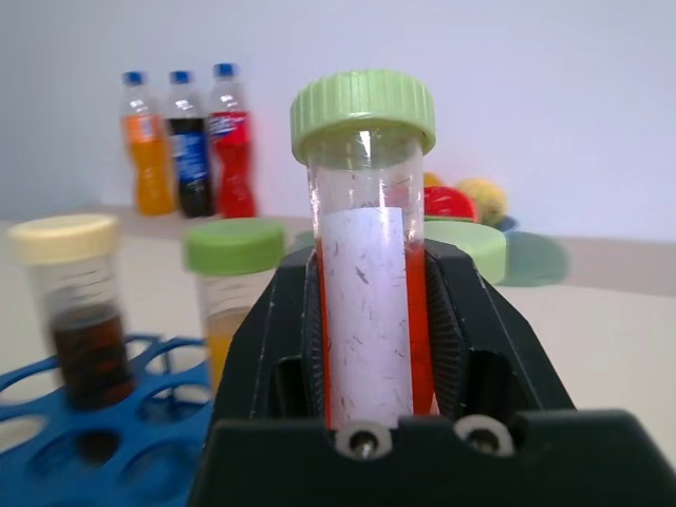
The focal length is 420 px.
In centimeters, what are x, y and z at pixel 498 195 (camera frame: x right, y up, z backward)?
(19.9, 6.9, -51.4)

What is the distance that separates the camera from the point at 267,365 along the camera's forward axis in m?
0.064

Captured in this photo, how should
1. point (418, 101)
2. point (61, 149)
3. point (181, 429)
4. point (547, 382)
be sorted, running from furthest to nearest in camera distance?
point (61, 149), point (181, 429), point (418, 101), point (547, 382)

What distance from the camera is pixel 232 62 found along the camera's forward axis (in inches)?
26.34

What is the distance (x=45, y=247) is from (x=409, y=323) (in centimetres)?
13.3

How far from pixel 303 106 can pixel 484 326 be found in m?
0.055

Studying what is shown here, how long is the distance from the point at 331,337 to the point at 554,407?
0.136ft

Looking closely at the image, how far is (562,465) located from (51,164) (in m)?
1.108

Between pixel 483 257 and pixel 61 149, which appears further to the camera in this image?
pixel 61 149

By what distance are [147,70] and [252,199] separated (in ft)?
0.986

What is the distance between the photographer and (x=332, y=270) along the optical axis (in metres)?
0.086

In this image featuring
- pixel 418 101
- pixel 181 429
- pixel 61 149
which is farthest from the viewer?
pixel 61 149

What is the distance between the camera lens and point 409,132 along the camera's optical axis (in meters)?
0.085

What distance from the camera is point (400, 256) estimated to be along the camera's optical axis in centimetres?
8.4

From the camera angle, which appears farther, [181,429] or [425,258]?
[181,429]

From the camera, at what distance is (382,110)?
0.262 ft

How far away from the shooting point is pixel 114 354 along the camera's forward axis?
16.7 cm

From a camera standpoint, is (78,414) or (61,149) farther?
(61,149)

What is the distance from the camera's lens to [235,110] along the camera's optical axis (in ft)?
2.193

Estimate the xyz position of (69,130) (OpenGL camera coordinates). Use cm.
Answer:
(-55.7, 25.4, -86.2)

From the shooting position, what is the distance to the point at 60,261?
5.81 inches

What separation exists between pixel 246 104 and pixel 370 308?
670mm

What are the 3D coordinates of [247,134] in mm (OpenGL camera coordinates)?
(-144, 192, -683)
